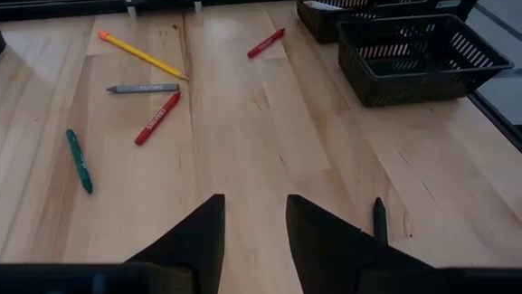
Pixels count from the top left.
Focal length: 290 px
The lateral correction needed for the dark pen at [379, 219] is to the right.
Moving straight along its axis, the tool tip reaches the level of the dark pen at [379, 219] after 4.8 inches.
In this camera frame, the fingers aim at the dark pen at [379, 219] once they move down.
